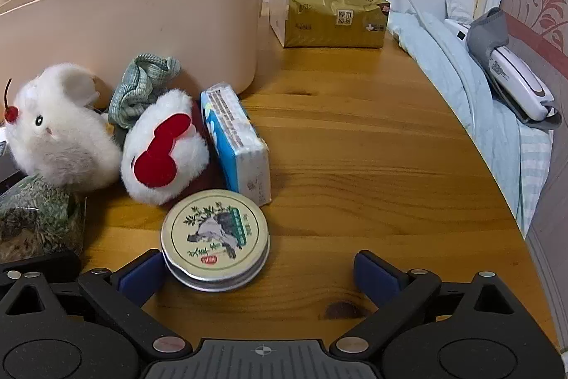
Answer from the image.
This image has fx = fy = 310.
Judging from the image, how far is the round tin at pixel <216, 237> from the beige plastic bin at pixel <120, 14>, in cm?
16.7cm
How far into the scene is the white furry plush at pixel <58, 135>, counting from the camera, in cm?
14.4cm
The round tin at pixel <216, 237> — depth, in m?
0.131m
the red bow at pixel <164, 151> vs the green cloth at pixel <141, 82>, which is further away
the green cloth
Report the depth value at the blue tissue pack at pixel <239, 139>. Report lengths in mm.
153mm
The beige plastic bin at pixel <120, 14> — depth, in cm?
17.6cm
